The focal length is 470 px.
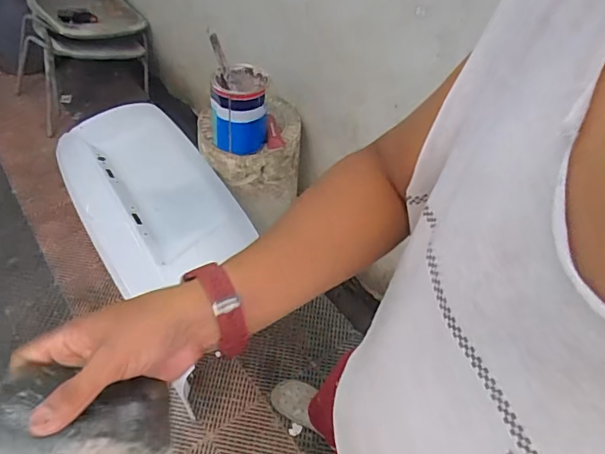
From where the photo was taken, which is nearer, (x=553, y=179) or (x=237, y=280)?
(x=553, y=179)

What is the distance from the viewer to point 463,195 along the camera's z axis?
12.17 inches

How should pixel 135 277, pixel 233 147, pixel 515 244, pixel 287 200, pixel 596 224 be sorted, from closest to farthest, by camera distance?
pixel 596 224
pixel 515 244
pixel 135 277
pixel 233 147
pixel 287 200

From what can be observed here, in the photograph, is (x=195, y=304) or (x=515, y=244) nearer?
(x=515, y=244)

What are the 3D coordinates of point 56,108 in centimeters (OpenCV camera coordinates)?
(-122.8, -59.1, 218.0)

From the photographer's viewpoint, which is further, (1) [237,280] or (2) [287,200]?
(2) [287,200]

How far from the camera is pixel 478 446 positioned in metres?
0.289

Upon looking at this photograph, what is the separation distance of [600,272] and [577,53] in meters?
0.109

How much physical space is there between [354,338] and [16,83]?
222.0 centimetres

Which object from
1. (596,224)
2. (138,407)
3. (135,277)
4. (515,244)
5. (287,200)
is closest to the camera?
(596,224)

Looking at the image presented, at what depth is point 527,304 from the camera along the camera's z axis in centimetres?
25.4

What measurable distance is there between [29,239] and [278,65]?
1204 millimetres

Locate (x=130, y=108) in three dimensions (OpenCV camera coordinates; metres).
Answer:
(-0.613, -0.417, 1.582)

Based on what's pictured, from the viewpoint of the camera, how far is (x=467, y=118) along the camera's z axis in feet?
1.036

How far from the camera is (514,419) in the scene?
10.52 inches

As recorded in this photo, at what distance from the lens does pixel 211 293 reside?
35.1cm

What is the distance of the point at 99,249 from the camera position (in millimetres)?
1272

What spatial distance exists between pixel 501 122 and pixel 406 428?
22.3 centimetres

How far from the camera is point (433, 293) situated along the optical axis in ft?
1.072

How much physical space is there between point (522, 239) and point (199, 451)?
4.395 feet

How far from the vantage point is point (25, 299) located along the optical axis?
5.401 ft

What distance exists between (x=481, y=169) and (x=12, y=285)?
1819 millimetres

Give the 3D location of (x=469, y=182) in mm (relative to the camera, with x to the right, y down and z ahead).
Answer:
(100, -27, 306)
